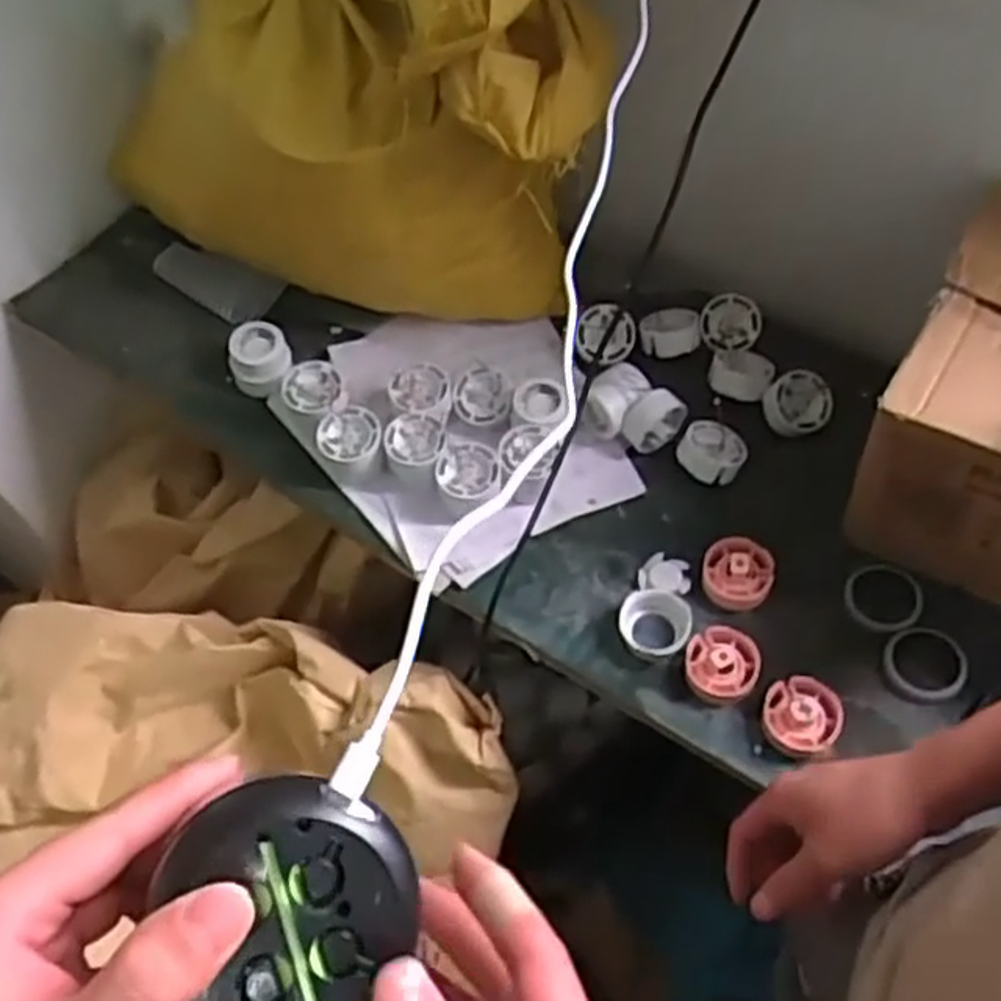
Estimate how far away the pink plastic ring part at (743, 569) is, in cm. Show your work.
Edges: (738, 536), (738, 611)
True size ~ 6.1 cm
Size in the image = 611 - 536 = 75 px
Focal length ~ 990 px
Depth = focal length * true size / size in the image = 990 * 6.1 / 75 = 80.5 cm
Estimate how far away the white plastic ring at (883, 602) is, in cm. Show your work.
Edges: (843, 598), (923, 598)
True size ~ 6.4 cm
Size in the image = 923 - 843 = 80 px
Depth = focal length * true size / size in the image = 990 * 6.4 / 80 = 79.2 cm
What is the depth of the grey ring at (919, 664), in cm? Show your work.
Edges: (881, 664), (968, 664)
True size ~ 6.5 cm
Size in the image = 968 - 881 = 87 px
Depth = focal length * true size / size in the image = 990 * 6.5 / 87 = 74.0 cm
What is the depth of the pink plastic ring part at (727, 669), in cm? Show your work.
Edges: (722, 625), (722, 703)
True size ~ 6.1 cm
Size in the image = 703 - 625 = 78 px
Depth = focal length * true size / size in the image = 990 * 6.1 / 78 = 77.4 cm
